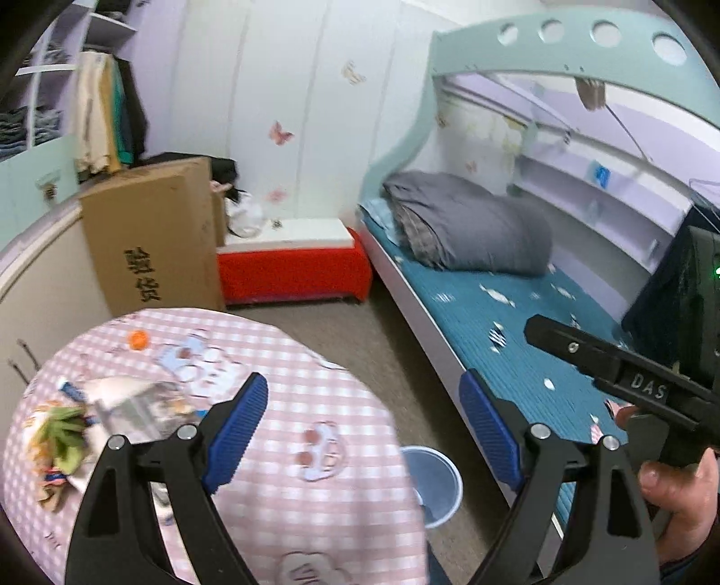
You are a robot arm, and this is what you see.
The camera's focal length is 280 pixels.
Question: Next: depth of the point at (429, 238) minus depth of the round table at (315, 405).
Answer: ~804 millimetres

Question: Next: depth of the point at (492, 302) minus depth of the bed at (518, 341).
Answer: ~179 millimetres

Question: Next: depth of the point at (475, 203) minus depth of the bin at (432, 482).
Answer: ~497 millimetres

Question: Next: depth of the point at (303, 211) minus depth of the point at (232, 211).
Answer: ~347 millimetres

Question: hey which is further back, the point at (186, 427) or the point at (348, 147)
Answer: The point at (348, 147)

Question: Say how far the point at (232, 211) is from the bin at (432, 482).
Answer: ~1360 millimetres

